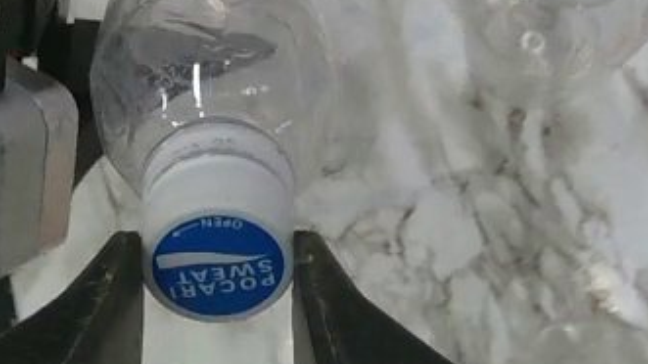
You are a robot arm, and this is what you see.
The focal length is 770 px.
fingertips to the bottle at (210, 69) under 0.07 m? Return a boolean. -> true
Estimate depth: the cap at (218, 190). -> 0.130 m
